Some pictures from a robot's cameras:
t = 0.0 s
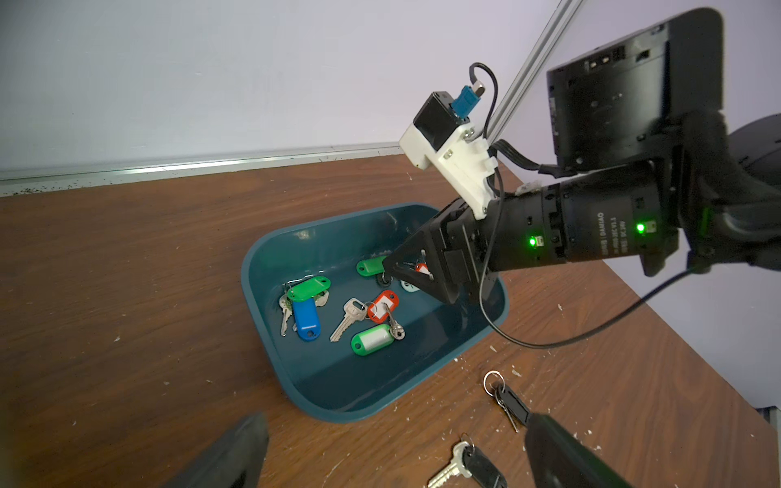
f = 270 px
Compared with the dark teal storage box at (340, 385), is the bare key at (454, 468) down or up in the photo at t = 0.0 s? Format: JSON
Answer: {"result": "down"}
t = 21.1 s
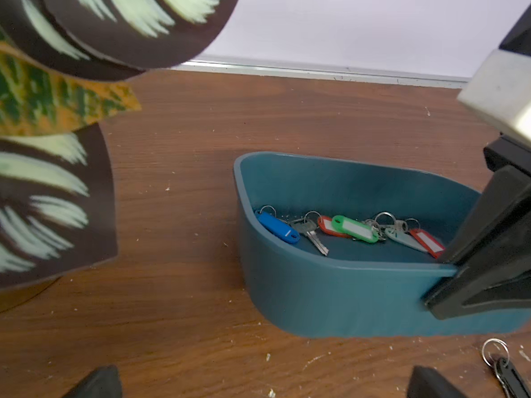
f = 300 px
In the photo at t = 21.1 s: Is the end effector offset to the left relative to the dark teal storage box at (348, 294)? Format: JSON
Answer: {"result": true}
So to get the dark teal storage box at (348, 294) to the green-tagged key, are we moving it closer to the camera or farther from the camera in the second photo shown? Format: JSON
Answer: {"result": "farther"}
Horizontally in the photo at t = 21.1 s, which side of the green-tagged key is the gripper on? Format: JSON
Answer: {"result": "left"}
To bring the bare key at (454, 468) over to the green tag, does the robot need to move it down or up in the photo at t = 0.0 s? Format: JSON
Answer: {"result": "up"}
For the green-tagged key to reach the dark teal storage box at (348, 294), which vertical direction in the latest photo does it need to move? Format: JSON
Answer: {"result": "down"}
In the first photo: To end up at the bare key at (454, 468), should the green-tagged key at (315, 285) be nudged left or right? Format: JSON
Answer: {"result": "right"}
